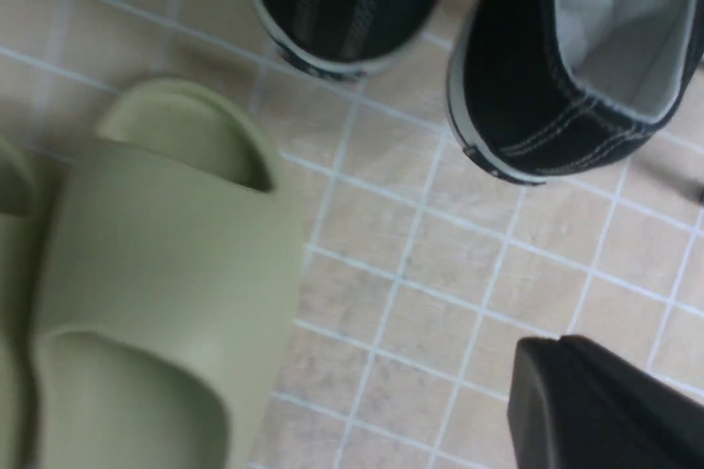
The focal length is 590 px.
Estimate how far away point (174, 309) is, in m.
0.229
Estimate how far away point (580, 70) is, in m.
0.162
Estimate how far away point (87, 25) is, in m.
0.286
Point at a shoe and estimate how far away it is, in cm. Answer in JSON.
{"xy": [571, 69], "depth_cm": 16.1}
